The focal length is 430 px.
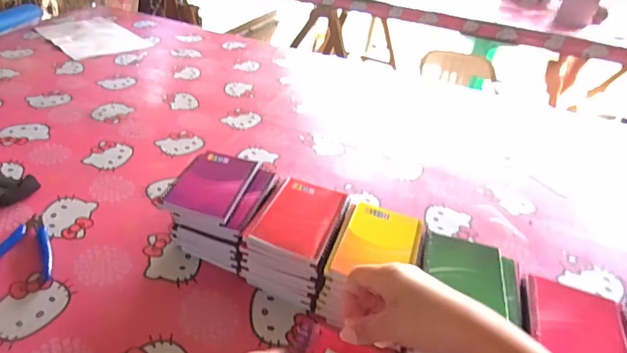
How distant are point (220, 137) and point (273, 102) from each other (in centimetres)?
19.7

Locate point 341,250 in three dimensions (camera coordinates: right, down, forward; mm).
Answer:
(27, 81, 491)

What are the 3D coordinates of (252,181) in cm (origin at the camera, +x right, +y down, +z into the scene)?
(-8.5, 0.6, 58.0)

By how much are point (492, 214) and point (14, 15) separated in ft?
4.35

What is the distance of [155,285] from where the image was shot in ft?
1.63

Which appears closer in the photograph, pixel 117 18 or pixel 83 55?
pixel 83 55

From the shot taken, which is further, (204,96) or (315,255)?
(204,96)

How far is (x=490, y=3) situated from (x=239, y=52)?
5.876ft

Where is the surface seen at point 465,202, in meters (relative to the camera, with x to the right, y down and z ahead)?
(0.236, 0.038, 0.738)

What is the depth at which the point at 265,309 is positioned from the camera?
500 millimetres

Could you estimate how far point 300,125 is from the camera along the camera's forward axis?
0.87 metres

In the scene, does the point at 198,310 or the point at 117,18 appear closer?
the point at 198,310

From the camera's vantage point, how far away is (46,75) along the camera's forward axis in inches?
34.62

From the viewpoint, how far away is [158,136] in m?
0.75

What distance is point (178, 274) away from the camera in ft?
1.69

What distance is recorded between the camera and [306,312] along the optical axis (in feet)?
1.66

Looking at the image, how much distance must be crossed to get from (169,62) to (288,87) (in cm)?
31.5

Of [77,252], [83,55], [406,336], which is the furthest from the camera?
[83,55]

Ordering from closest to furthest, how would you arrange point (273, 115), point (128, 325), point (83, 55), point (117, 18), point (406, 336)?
point (406, 336), point (128, 325), point (273, 115), point (83, 55), point (117, 18)

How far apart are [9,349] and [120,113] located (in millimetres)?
501

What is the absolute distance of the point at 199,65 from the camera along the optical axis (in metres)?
1.05

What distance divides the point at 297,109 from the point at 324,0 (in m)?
1.35

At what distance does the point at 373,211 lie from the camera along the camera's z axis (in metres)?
0.56
